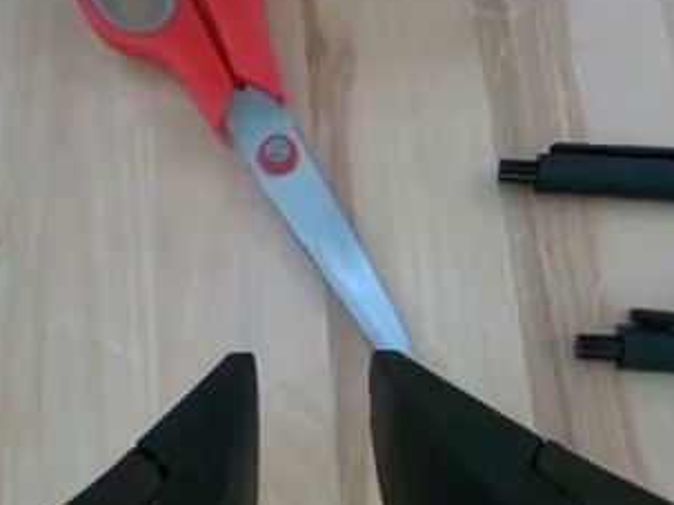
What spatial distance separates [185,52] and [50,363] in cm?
9.8

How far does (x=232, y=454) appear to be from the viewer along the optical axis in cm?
7.3

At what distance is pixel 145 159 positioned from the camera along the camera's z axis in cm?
20.6

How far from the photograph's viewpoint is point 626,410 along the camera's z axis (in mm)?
177

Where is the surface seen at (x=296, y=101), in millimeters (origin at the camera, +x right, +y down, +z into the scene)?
(-12, -43, 205)

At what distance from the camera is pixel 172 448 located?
7.2 centimetres

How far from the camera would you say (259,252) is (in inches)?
7.71

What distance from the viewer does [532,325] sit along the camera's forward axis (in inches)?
7.24

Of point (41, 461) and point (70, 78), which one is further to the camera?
point (70, 78)

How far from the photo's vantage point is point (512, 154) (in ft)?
0.638

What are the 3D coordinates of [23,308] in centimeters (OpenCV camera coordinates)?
(-9.1, 1.6, 19.9)

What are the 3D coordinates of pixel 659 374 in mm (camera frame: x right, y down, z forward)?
(74, 28, 179)

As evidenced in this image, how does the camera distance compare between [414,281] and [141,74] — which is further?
[141,74]

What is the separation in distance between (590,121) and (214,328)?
11.1cm

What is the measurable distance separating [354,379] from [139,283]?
65 mm

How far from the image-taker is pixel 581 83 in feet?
0.647

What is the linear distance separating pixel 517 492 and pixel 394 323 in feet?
0.393

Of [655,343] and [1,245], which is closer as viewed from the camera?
[655,343]

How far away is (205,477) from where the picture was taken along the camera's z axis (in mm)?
67

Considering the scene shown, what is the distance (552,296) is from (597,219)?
0.074ft

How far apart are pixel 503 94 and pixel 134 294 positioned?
114mm
